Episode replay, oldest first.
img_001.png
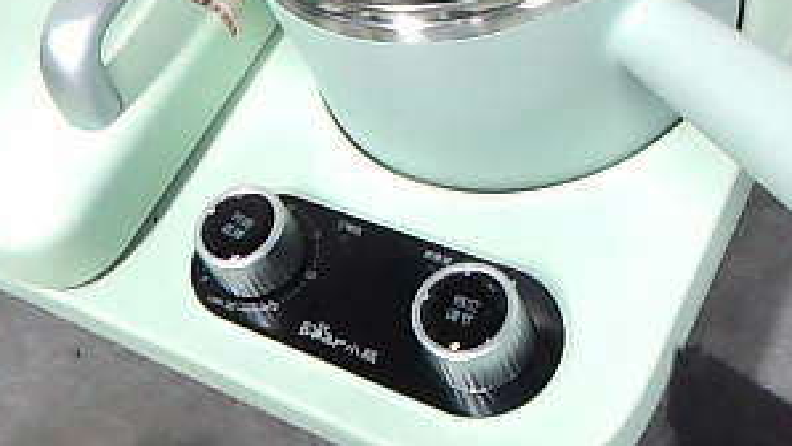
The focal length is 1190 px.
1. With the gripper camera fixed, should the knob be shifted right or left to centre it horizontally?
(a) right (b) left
a
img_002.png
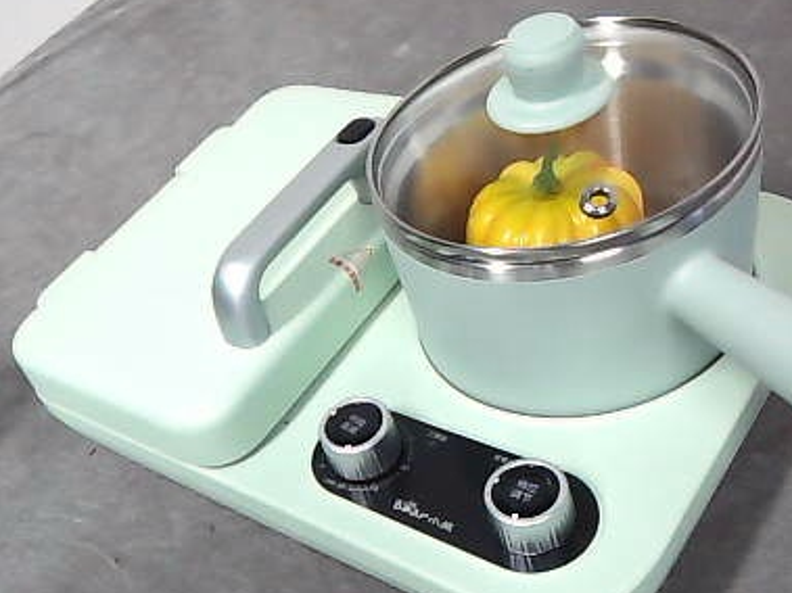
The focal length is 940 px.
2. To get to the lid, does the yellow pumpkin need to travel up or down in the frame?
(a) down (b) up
b
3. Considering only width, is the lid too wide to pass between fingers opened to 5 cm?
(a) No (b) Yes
b
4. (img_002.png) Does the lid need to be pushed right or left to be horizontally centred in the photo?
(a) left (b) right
a
